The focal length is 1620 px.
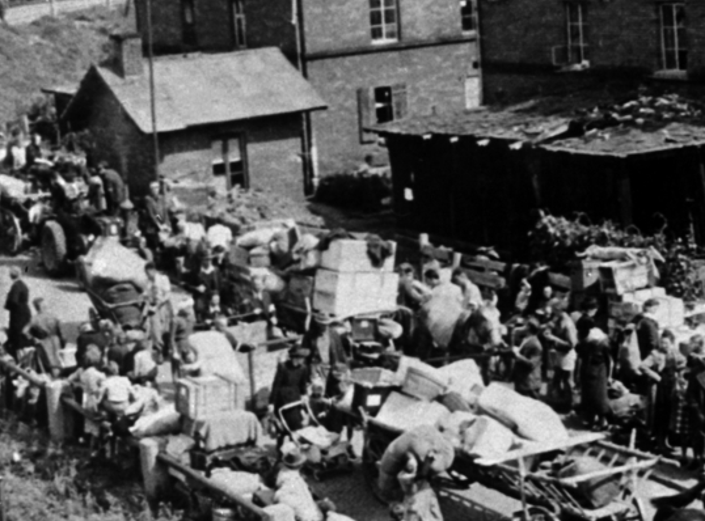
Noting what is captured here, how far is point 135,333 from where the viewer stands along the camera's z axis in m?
23.3

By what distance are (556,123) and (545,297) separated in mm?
6321

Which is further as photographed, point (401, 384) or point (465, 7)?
point (465, 7)

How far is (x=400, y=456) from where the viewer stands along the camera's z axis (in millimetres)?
16310

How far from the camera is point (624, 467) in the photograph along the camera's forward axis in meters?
16.1

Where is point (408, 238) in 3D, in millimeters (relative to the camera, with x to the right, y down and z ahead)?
(1160, -452, 33748)

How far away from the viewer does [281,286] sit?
25102 millimetres

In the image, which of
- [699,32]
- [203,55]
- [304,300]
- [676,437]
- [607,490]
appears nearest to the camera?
[607,490]

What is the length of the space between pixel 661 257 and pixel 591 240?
1454mm

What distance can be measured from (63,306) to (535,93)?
40.3 feet

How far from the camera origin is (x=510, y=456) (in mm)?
16402

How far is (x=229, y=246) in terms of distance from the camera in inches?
1094

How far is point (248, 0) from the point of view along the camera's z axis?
4280 centimetres

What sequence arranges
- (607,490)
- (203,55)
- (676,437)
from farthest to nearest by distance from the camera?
(203,55), (676,437), (607,490)

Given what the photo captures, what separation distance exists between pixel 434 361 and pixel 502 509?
4285 mm

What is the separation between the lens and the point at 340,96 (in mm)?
41275

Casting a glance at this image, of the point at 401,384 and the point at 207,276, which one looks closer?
the point at 401,384

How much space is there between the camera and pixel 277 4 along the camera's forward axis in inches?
1632

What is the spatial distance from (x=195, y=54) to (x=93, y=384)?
23.0m

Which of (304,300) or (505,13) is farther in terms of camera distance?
(505,13)

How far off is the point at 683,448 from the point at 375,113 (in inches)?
934

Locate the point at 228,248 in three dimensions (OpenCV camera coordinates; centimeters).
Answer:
(-212, -21, 2770)

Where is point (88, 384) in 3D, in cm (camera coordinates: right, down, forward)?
(-333, 156, 2050)
